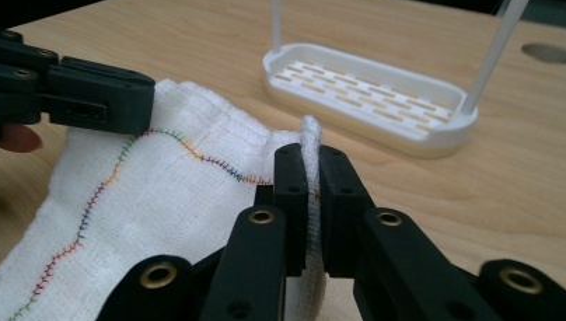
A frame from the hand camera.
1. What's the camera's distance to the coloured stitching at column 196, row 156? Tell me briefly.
13.5 cm, roughly.
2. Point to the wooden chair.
I don't see any wooden chair in this image.
